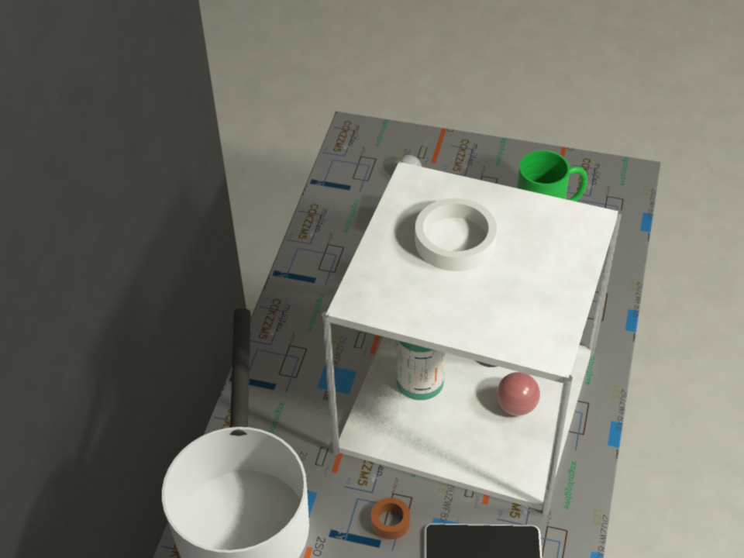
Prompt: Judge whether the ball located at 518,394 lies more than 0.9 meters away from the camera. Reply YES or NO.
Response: YES

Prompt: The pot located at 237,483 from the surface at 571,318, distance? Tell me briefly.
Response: Roughly 0.49 meters.

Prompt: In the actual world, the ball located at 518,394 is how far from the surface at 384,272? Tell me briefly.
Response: Best guess: 0.27 meters.

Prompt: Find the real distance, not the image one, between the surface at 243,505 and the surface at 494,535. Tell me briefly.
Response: That's roughly 0.31 meters.

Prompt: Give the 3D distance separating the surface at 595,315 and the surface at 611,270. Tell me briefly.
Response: It comes to 0.18 meters.

